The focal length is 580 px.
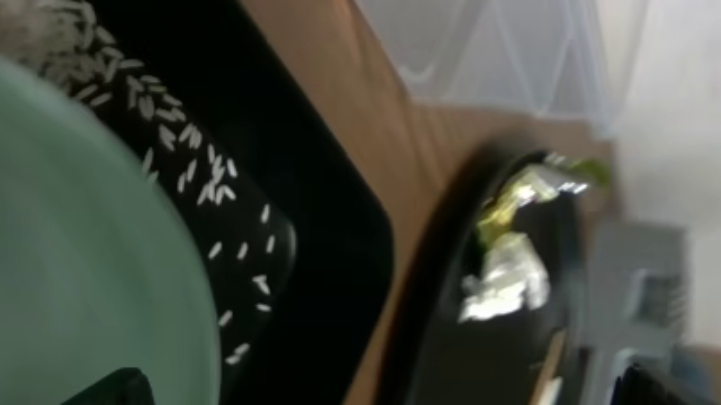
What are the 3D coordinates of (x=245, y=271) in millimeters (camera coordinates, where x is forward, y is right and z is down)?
(211, -41, 25)

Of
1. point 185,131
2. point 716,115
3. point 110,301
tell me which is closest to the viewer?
point 110,301

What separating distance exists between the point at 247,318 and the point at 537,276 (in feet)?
0.731

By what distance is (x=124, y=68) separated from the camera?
0.530 ft

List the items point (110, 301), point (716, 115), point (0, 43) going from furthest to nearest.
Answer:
point (716, 115) > point (110, 301) > point (0, 43)

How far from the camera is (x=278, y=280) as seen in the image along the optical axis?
227 millimetres

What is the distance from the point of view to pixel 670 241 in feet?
2.156

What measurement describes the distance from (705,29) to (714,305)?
614mm

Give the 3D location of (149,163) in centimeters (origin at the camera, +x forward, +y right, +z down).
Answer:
(17.3, -6.2, -1.1)

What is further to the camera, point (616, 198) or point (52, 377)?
point (616, 198)

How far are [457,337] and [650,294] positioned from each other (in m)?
0.366

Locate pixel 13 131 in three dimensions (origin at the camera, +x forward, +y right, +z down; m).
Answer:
(0.133, -0.078, -0.016)

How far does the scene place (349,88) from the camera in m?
0.255

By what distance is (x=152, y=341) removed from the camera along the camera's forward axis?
168 mm

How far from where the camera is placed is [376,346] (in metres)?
0.299

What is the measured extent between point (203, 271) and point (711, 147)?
69.9 cm

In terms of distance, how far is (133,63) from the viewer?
16.4 centimetres

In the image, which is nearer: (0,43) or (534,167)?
(0,43)

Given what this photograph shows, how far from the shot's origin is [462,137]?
357 mm

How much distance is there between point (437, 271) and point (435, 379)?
7.9cm

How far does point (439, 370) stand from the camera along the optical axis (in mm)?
357

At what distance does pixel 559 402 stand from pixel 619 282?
6.43 inches

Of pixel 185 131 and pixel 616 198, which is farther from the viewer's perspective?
pixel 616 198
